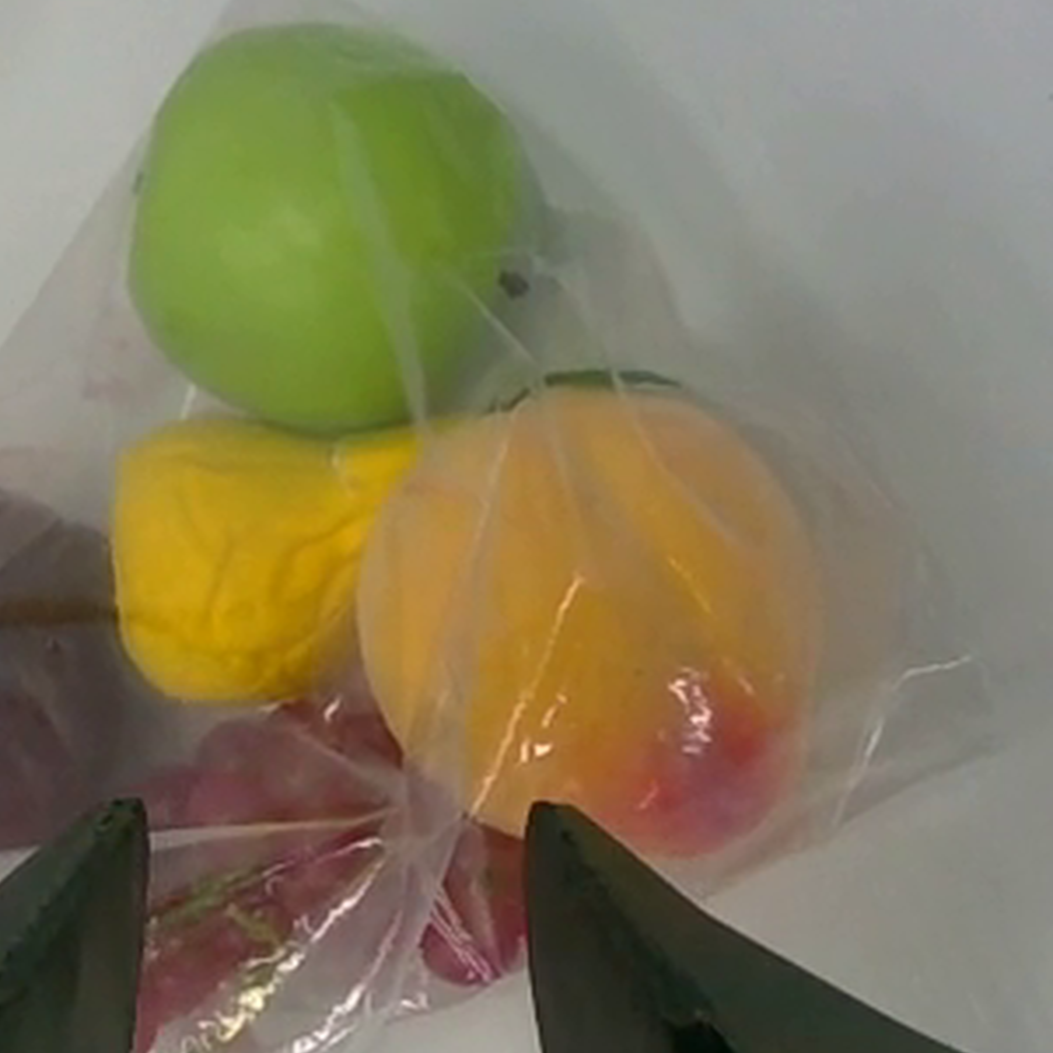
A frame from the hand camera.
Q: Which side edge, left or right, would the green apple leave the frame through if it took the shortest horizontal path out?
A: left
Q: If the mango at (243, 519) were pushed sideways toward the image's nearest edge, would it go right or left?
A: left
